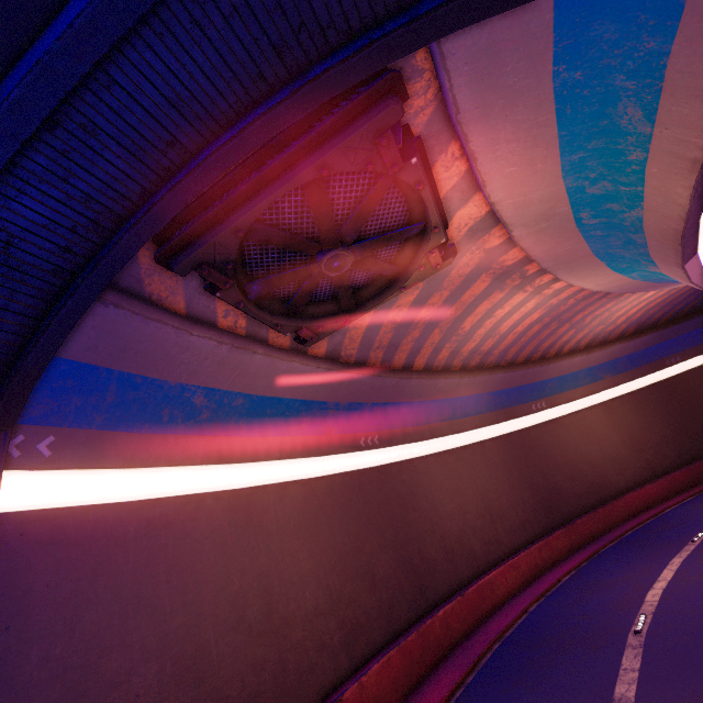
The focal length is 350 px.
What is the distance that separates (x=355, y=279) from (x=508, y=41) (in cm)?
627

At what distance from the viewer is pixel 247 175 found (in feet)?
23.0

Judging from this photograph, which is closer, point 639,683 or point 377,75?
point 377,75

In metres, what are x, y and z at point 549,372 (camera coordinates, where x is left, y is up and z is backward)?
(-15.01, -1.62, -26.61)

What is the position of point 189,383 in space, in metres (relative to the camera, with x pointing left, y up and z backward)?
(4.77, -0.95, -10.34)

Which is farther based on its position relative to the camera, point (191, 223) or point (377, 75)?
point (191, 223)

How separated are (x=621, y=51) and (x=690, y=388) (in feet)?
117

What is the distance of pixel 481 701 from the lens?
394 inches

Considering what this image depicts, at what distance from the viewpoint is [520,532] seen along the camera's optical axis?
68.1ft

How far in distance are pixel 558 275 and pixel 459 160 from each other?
7.94 meters

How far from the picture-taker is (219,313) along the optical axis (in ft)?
33.2

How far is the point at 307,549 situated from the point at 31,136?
13013mm

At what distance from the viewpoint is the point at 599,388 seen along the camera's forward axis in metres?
29.2

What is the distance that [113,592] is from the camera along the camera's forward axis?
25.7ft

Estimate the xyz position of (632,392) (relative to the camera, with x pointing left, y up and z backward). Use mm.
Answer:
(-23679, -3475, -29656)

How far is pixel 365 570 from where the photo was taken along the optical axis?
1393 cm

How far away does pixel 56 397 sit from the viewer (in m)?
7.87

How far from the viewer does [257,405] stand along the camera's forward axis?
41.7 feet

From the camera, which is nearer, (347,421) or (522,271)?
(522,271)

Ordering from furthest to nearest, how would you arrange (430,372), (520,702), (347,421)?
(430,372) > (347,421) > (520,702)

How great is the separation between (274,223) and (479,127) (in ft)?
15.2

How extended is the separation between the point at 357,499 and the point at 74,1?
53.2 ft

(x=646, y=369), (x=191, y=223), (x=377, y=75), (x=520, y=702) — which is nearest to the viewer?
(x=377, y=75)
